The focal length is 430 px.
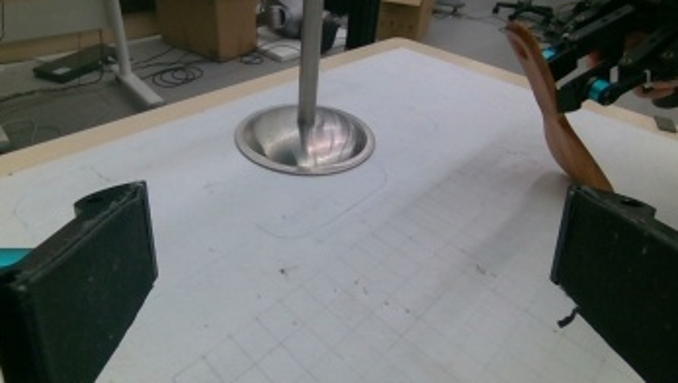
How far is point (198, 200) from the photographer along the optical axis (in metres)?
0.357

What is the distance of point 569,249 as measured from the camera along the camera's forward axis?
89 mm

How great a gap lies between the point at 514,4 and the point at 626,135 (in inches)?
138.33

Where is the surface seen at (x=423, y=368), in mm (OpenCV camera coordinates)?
(49, 104, 257)

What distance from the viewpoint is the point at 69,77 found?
194.2 cm

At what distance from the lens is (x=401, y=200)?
0.385m

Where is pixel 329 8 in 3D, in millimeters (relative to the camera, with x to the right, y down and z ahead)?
(-72, -1274, 2912)

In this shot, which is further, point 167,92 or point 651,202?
point 167,92

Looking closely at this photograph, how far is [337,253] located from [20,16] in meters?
1.926

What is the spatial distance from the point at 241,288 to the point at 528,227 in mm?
245

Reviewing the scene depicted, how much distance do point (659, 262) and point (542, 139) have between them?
47.8 cm

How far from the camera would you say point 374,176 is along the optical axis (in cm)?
41.1

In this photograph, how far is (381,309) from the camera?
0.943 feet

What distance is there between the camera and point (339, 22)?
2657 millimetres

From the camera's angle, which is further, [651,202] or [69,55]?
[69,55]

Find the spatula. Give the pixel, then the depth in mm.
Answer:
(563, 129), 355 mm

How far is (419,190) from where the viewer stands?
40.0 centimetres

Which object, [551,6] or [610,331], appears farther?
[551,6]
